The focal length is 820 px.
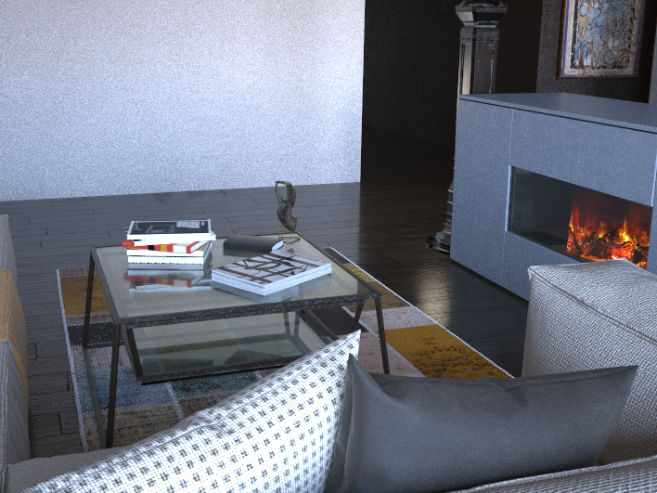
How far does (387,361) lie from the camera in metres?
2.43

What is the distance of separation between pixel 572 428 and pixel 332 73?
5.11 m

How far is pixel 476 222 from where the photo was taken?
3928 millimetres

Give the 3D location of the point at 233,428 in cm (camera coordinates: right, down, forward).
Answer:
(-11, 21, 97)

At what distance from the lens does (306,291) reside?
2402mm

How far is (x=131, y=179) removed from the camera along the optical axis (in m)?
5.65

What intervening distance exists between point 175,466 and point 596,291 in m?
1.06

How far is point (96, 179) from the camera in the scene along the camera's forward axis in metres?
5.57

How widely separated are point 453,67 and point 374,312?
4.92 meters

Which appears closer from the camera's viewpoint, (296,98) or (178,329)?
(178,329)

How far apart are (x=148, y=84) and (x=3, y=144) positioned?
1029 mm

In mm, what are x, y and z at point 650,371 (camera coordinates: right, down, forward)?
(557, 216, 1449)

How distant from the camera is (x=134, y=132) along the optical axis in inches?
219

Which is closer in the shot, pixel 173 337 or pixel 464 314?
pixel 173 337

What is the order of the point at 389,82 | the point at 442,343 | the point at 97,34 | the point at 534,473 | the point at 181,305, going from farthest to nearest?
the point at 389,82, the point at 97,34, the point at 442,343, the point at 181,305, the point at 534,473

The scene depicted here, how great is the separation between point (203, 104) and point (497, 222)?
2.69 meters

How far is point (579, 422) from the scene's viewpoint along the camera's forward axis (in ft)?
3.60

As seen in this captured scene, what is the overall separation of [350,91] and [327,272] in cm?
370

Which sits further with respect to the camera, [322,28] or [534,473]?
[322,28]

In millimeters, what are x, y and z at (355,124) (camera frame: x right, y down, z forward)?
(204, -909, 6129)

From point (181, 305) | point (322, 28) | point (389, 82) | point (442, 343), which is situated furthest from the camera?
point (389, 82)

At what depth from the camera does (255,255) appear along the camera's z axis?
9.03ft

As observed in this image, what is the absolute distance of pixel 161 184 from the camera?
18.8 ft
